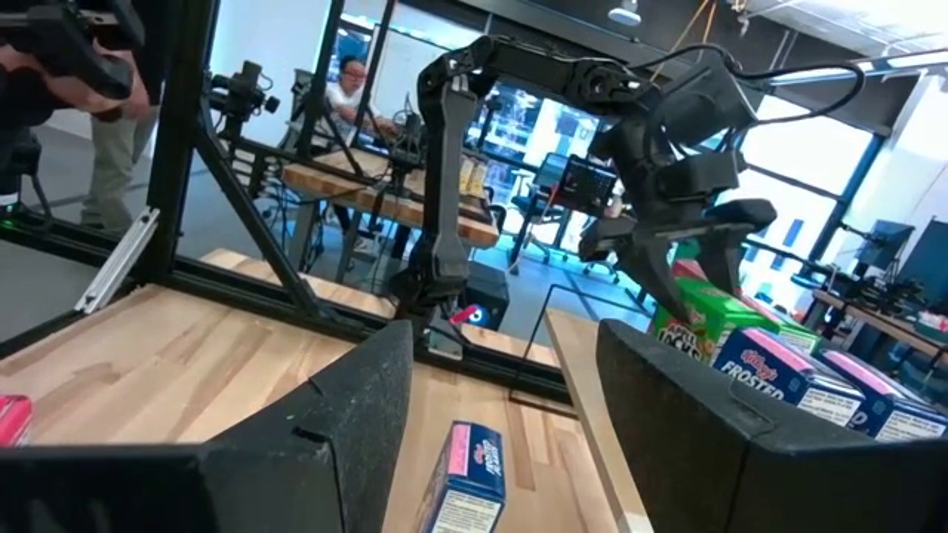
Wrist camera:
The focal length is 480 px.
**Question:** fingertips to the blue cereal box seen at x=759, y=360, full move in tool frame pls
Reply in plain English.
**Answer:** In the gripper's frame, the offset from the fingertips to the blue cereal box seen at x=759, y=360 is 17.8 cm right, 11.6 cm down and 17.5 cm forward.

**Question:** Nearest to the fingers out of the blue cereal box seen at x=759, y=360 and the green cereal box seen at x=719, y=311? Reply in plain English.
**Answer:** Of the blue cereal box seen at x=759, y=360 and the green cereal box seen at x=719, y=311, the fingers are closer to the blue cereal box.

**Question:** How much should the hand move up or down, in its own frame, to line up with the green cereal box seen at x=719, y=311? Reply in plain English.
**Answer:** The up/down move of the end effector in its own frame that lines it up with the green cereal box seen at x=719, y=311 is 12.0 cm down.

